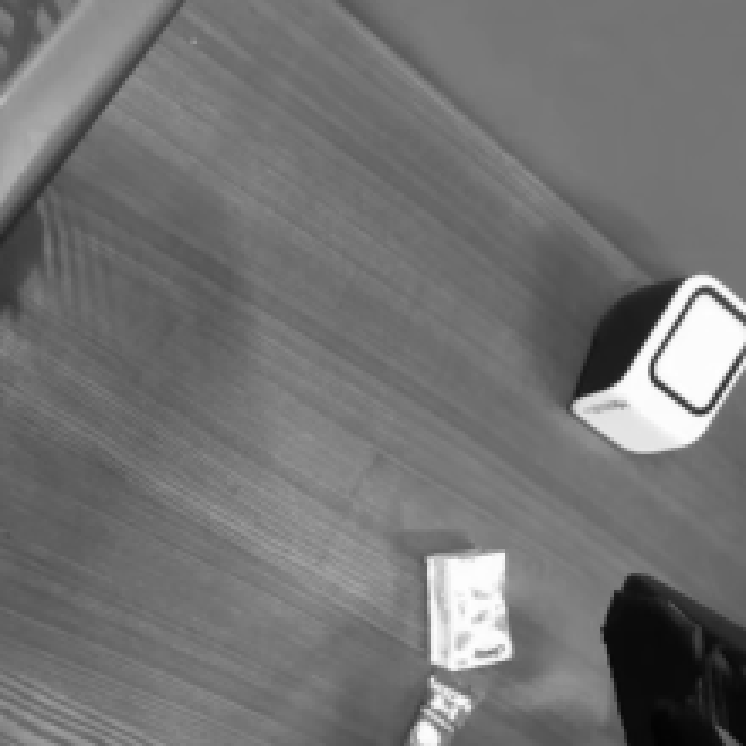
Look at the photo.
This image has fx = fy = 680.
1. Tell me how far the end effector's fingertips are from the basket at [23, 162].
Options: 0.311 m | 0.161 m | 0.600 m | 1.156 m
0.161 m
